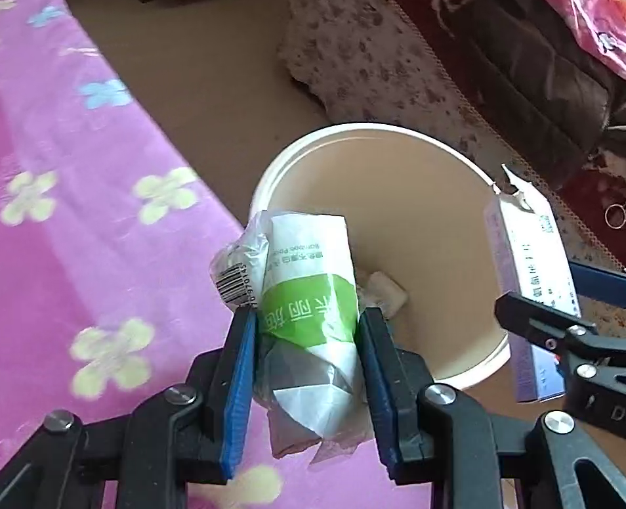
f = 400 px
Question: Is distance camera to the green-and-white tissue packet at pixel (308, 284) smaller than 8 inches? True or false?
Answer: True.

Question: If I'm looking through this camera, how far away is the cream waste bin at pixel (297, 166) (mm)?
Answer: I'd say 358 millimeters.

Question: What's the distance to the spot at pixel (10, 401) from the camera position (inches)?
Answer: 5 inches, roughly.

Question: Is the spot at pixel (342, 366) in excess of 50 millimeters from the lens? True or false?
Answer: True.

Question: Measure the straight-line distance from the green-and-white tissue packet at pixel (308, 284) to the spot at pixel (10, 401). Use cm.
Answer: That's roughly 14 centimeters.

